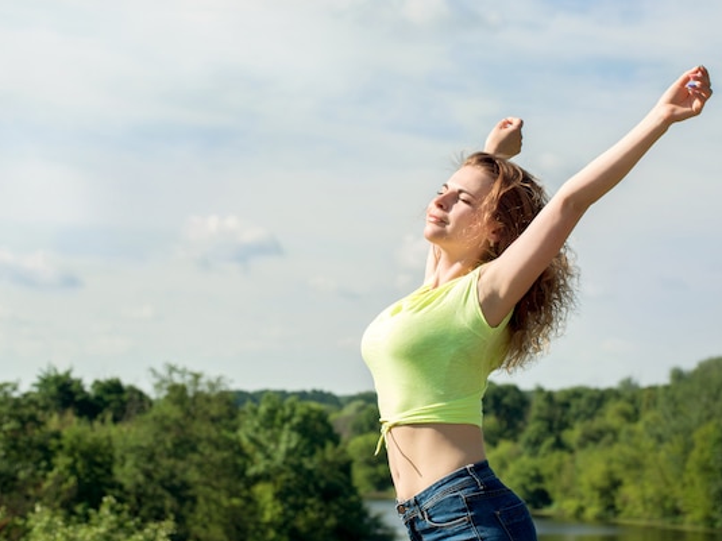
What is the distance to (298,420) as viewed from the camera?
45.7 m

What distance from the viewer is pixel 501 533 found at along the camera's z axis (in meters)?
2.52

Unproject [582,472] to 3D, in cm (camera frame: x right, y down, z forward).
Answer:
(1160, 1061, 6461)

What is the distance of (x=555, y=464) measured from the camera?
6842 cm

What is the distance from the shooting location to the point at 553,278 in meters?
2.78

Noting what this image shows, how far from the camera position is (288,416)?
46195mm

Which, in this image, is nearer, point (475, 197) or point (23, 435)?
point (475, 197)

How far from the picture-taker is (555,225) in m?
2.47

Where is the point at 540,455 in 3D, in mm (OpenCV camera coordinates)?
(10695, 11018, 73415)

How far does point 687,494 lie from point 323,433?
54.8 feet

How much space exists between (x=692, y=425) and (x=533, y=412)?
26.0 meters

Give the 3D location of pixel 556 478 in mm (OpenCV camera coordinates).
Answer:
(10726, 11392, 67540)

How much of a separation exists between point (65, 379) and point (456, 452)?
4835 centimetres

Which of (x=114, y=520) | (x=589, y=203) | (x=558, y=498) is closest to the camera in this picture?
(x=589, y=203)

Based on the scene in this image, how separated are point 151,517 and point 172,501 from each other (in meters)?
0.79

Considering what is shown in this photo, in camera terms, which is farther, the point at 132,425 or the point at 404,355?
the point at 132,425

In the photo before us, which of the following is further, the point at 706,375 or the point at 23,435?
the point at 706,375

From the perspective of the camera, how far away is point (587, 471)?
208ft

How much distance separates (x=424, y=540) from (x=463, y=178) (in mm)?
812

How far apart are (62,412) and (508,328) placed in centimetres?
4701

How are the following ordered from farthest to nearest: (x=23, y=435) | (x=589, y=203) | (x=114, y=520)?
(x=23, y=435) > (x=114, y=520) > (x=589, y=203)

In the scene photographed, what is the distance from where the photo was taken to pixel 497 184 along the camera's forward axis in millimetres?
2765

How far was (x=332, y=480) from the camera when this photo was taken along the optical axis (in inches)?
1640
